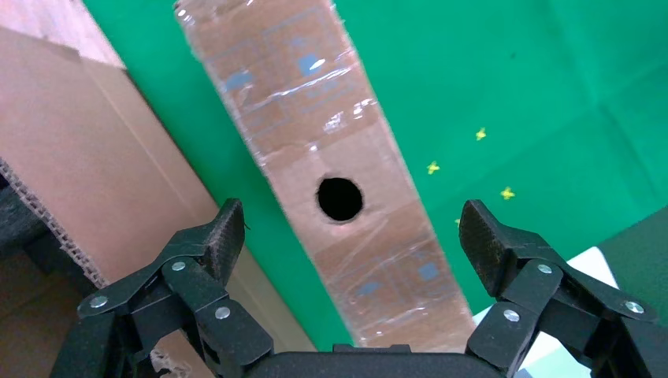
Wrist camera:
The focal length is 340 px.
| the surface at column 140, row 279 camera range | 102 millimeters |
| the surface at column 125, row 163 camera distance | 250 millimeters |
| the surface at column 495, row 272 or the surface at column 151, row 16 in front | The surface at column 495, row 272 |
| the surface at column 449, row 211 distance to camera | 394 millimeters |
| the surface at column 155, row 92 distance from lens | 323 millimeters |
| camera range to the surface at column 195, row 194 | 328 millimeters |
